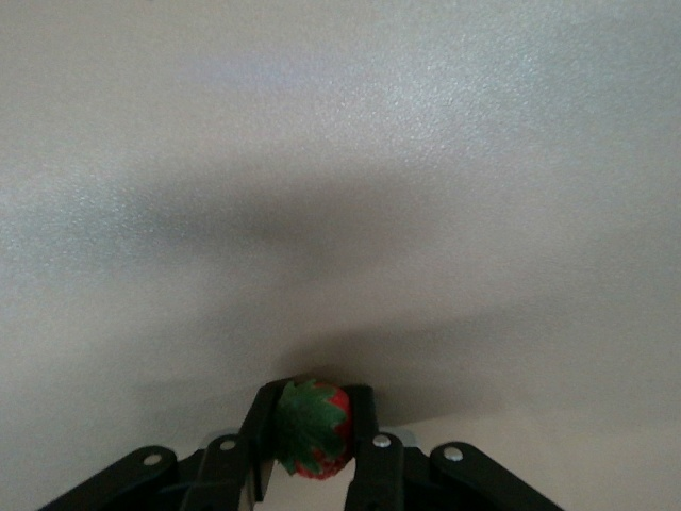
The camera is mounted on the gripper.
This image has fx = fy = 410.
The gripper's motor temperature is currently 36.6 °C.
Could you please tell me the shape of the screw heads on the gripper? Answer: The screw heads are round.
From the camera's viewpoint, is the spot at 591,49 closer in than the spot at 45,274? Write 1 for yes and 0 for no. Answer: 1
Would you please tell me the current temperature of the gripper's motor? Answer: 36.6 °C
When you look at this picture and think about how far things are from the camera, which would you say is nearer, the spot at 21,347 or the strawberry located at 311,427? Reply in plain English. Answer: The strawberry located at 311,427 is nearer.
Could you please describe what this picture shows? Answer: A black gripper is holding a red strawberry with a green leafy top in front of a plain, light greyish surface with soft shadows.
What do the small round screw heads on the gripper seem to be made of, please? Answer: Silvery metal
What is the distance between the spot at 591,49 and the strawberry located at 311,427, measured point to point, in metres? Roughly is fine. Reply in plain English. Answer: Estimated: 0.15 m.
